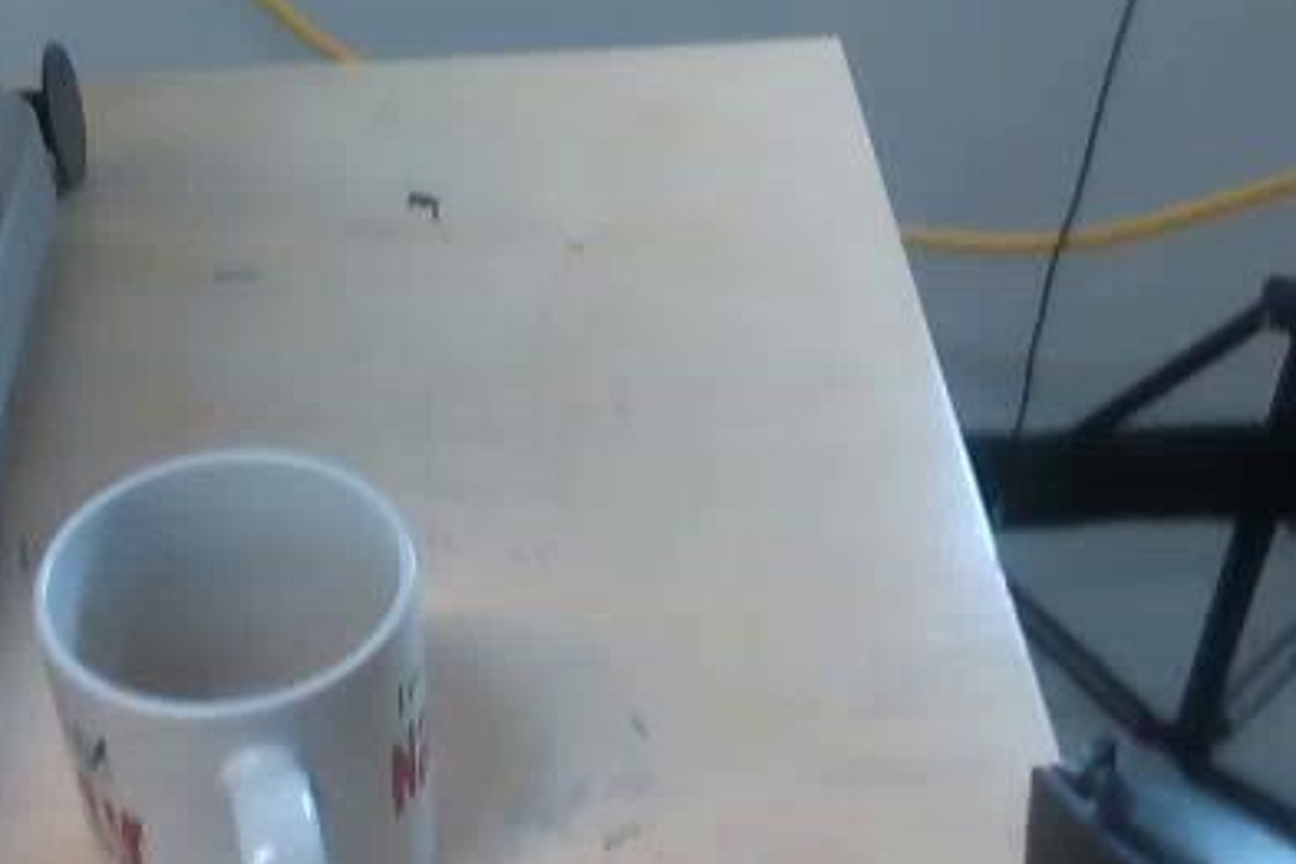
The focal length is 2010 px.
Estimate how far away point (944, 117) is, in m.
1.230
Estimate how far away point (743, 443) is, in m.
0.598
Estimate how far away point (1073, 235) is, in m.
1.280
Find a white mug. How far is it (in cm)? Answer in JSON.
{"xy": [242, 733], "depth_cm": 40.1}
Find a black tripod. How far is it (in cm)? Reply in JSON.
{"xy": [1271, 456], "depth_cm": 126.3}
